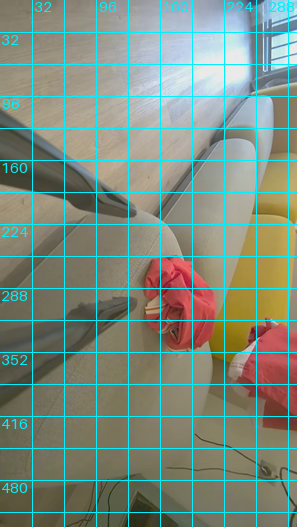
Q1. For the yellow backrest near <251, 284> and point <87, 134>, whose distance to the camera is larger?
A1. The yellow backrest near <251, 284>.

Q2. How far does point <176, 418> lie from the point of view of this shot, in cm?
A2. About 63.7 cm.

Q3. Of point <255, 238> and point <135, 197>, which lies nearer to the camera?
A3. It looks like point <135, 197> is nearer.

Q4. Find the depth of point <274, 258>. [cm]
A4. Estimated at 131.2 cm.

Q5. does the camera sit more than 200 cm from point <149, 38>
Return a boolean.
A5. false

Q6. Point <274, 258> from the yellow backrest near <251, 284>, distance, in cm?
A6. Somewhere around 27.2 cm.

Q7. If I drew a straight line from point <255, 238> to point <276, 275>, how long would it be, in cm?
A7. About 36.0 cm, straight-line.

